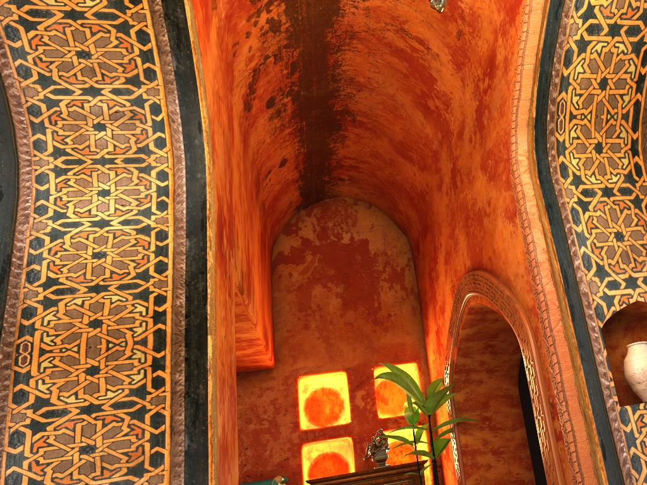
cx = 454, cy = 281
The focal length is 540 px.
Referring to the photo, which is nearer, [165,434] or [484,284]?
[165,434]

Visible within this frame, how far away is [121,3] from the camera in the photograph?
2875 millimetres

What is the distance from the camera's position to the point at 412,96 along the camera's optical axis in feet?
18.8

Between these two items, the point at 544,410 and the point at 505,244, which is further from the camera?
the point at 505,244

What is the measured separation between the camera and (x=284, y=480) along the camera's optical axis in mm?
6063

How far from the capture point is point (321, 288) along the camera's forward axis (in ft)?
25.2

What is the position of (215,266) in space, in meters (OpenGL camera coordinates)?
(-1.37, 0.08, -3.10)

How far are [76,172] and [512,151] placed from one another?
2693 mm

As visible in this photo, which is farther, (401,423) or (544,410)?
(401,423)

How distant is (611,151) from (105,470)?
3.67 meters

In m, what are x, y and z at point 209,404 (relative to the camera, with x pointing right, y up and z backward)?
(-1.28, -0.65, -2.84)

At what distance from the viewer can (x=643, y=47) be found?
12.4 ft

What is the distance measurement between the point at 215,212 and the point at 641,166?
2.96m

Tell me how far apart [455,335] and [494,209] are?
1905 millimetres

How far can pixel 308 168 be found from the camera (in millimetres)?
7089

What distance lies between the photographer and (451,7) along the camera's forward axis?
14.8 feet

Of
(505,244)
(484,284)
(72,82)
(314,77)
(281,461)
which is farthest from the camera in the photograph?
(281,461)

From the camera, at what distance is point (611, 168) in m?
3.95

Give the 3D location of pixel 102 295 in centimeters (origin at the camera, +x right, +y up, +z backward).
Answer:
(-190, -8, -291)

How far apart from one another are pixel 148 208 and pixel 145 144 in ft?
1.29

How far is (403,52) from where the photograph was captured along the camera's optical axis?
17.4 feet

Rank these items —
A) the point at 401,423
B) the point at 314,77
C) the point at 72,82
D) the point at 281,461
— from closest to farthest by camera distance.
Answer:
the point at 72,82, the point at 314,77, the point at 281,461, the point at 401,423

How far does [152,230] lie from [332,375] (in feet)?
15.5
